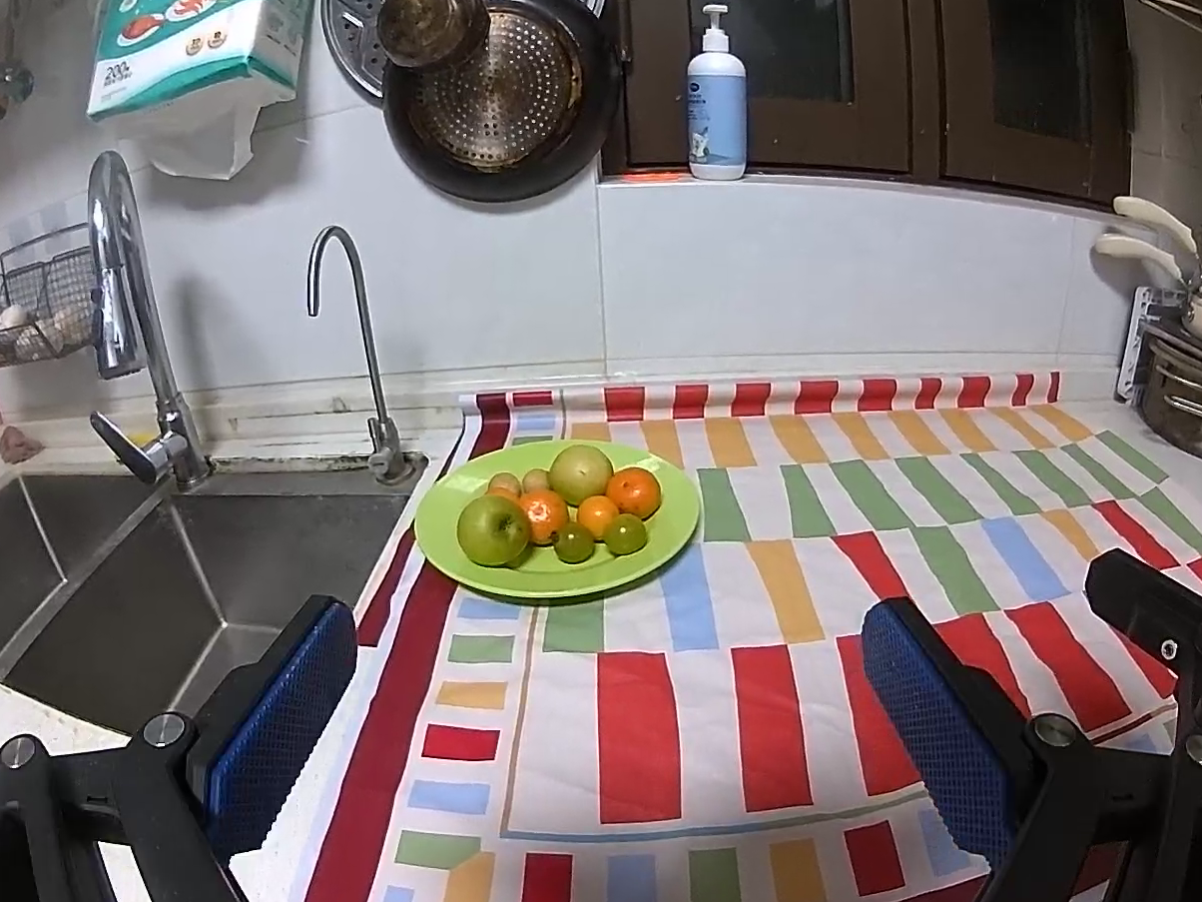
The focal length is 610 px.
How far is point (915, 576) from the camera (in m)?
0.393
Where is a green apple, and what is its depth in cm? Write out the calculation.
Position in the image: (491, 529)
Opposite edges: (456, 530), (529, 530)
Size in the image = 529 − 456 = 73 px
Actual size ≈ 5.0 cm
Distance from the camera = focal length × actual size / size in the image = 610 × 5.0 / 73 = 41.8 cm
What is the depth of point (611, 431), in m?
0.639
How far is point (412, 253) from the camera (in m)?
0.603
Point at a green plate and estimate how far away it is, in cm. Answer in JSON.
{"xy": [535, 578], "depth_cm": 40.2}
